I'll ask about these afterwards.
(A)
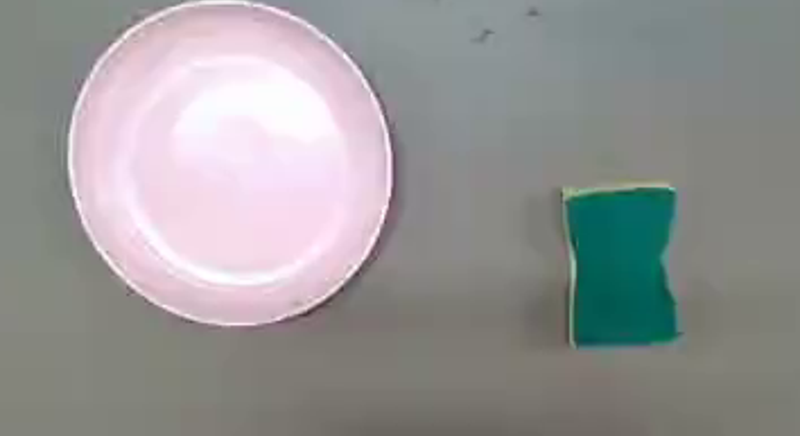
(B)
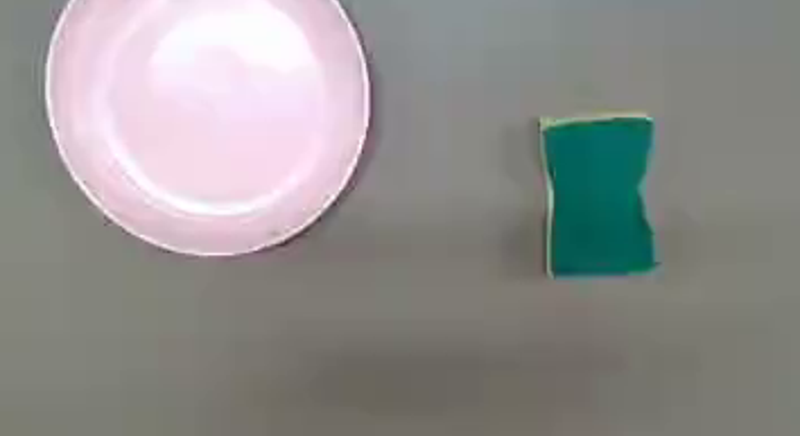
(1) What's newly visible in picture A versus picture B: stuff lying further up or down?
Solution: up
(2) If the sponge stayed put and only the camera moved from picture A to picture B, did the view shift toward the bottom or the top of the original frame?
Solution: the bottom
